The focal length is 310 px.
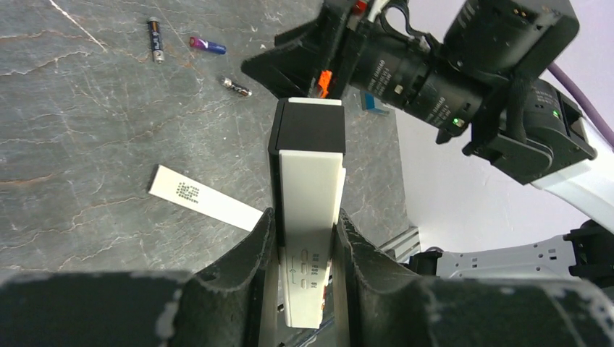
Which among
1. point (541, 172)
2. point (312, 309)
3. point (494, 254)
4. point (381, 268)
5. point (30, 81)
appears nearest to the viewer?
point (381, 268)

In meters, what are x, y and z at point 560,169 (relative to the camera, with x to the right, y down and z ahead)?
(0.209, -0.003, 0.259)

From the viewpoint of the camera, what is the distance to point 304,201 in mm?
107

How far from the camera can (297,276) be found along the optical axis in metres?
0.145

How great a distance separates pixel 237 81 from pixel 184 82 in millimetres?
76

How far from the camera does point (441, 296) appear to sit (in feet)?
0.112

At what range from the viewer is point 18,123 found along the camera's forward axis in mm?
216

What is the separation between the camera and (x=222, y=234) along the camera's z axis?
346mm

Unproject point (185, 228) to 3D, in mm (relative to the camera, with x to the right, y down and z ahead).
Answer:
(-126, 55, 311)

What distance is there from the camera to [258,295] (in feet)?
0.235

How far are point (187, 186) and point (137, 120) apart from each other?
3.02 inches

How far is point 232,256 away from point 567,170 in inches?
11.53

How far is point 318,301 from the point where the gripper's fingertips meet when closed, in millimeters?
48

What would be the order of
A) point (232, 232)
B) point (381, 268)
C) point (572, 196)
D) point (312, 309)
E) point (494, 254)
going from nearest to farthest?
point (381, 268) < point (312, 309) < point (572, 196) < point (232, 232) < point (494, 254)

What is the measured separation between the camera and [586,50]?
0.655m

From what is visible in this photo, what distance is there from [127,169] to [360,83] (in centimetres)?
21.6

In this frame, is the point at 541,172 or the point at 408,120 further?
the point at 408,120

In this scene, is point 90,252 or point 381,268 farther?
point 90,252

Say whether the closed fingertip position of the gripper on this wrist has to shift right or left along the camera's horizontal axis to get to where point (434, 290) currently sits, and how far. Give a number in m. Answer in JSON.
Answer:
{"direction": "right", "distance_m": 0.016}

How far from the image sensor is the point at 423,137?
2.752ft

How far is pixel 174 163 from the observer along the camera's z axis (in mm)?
308

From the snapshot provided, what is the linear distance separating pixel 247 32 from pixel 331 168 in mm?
375

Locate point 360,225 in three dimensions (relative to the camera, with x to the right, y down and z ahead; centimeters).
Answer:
(9.5, 10.1, 61.1)

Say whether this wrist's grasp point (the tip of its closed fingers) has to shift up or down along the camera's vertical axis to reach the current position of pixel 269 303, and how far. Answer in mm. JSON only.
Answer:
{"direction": "down", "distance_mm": 19}

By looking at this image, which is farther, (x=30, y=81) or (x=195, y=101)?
(x=195, y=101)

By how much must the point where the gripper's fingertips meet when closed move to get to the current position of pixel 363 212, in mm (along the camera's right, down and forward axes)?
(105, 58, 478)

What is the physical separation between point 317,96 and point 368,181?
0.423 m
